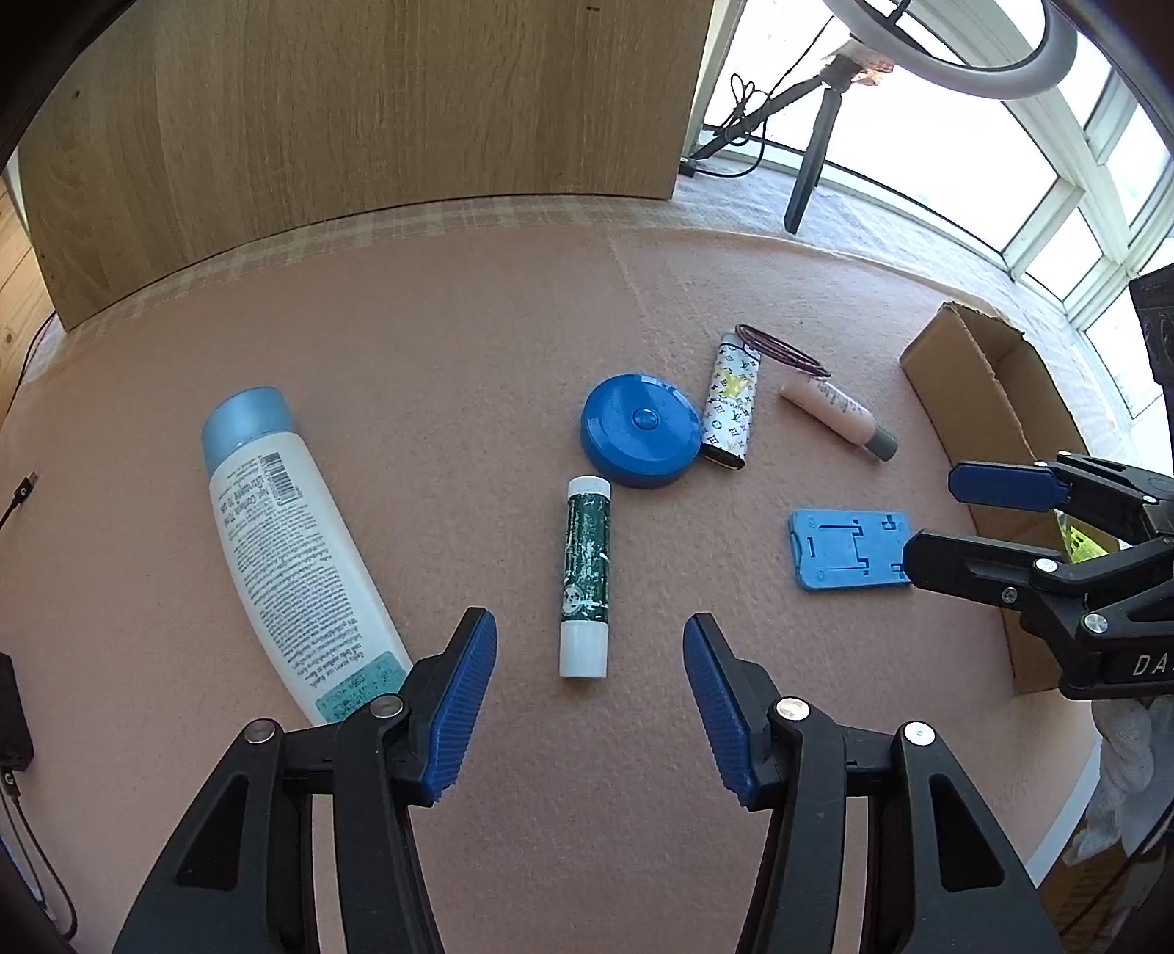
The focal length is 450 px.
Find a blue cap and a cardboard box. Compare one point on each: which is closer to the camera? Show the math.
Blue cap: pixel (637, 425), depth ≈ 17.8 cm
Cardboard box: pixel (955, 362), depth ≈ 20.9 cm
Comparison: 17.8 < 20.9
Answer: blue cap
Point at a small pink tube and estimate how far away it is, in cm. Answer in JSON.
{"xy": [817, 395], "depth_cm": 20.2}
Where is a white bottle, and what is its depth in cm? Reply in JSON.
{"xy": [312, 601], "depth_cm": 11.8}
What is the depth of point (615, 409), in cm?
17.9
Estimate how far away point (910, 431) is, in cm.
23.2
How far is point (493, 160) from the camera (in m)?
0.239
